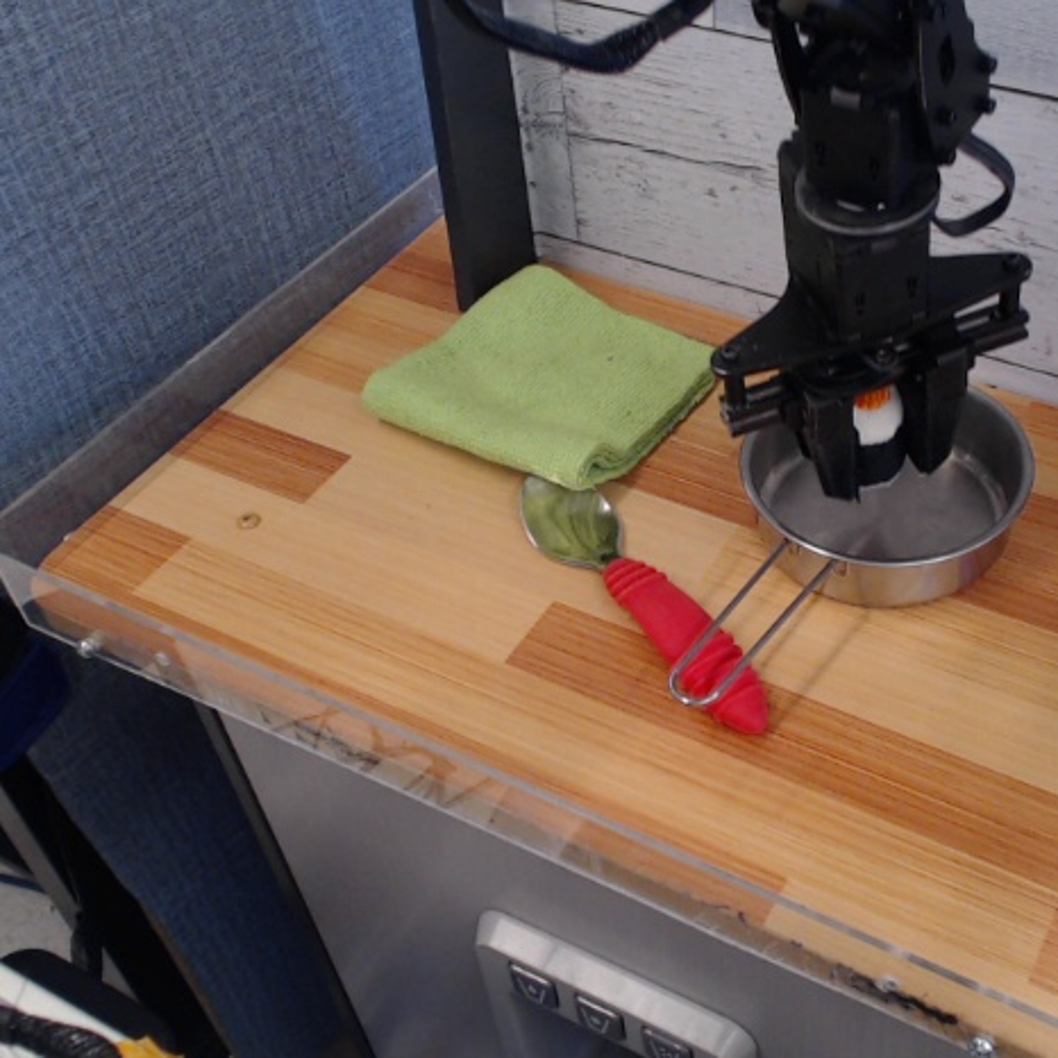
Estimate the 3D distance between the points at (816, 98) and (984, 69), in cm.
4.8
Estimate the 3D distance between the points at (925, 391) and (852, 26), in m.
0.14
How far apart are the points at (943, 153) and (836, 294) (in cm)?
5.2
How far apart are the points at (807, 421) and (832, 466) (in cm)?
2.3
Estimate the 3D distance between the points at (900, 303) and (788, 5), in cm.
10.3
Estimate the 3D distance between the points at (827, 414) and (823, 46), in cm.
10.6
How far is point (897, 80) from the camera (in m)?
0.35
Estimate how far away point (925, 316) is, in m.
0.41
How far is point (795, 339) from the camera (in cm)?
40.8
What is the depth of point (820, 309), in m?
0.41
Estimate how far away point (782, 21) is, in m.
0.34
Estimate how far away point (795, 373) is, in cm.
41.5
